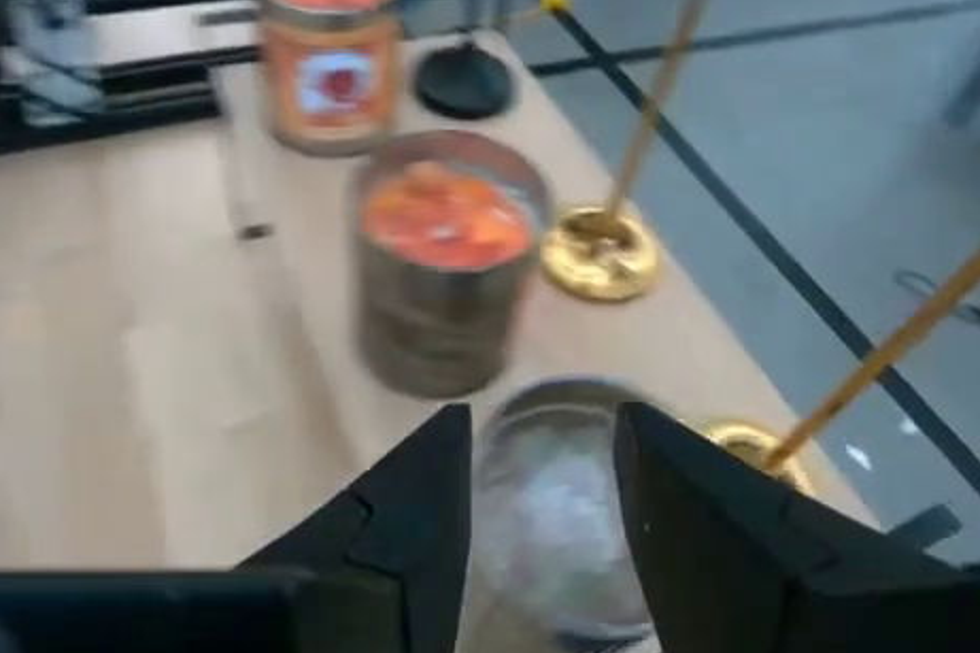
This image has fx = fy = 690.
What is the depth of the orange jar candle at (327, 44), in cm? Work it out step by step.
Actual size ≈ 6.8 cm
Edge pixels: (261, 46), (397, 43)
Size in the image = sqrt((397 - 261)^2 + (46 - 43)^2) = 136 px
Depth = focal length * actual size / size in the image = 690 * 6.8 / 136 = 34.5 cm
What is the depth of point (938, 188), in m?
2.14
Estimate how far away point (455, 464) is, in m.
0.08
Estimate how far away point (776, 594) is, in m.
0.06
